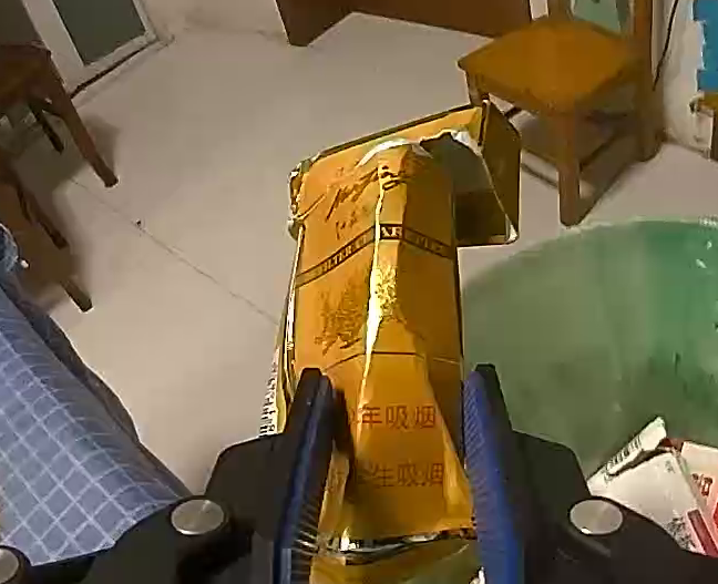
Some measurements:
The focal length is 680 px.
From where the picture was taken, the surface at (554, 34) is about 116cm away.
From the camera's viewpoint, the closer of the surface at (296, 49) and the surface at (534, 360) is the surface at (534, 360).
Between the surface at (136, 326) and the surface at (554, 34), the distance is 100cm.
The photo places the surface at (566, 330) at a depth of 31cm.
